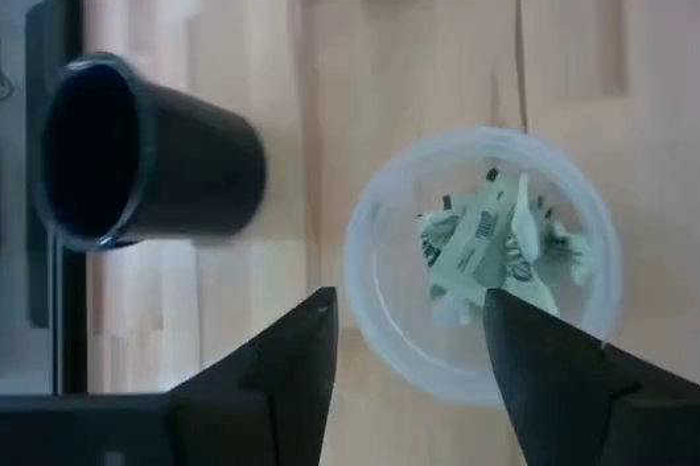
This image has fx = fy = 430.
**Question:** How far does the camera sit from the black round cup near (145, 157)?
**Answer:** roughly 196 millimeters

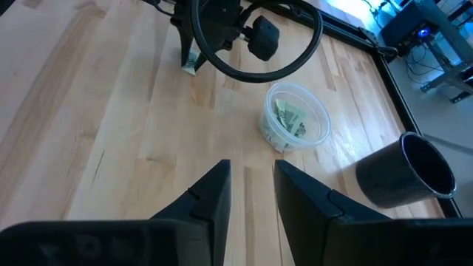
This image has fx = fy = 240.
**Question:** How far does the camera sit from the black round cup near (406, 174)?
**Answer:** roughly 319 millimeters

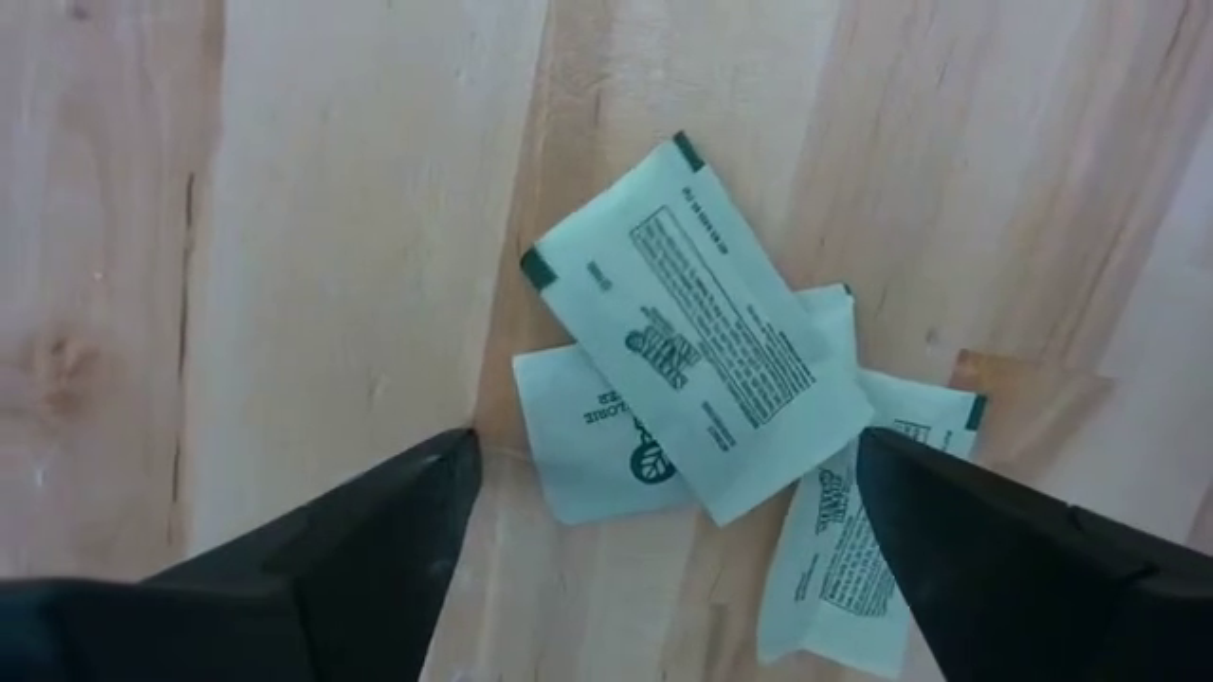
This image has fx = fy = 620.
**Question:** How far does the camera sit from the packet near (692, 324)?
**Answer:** roughly 104 millimeters

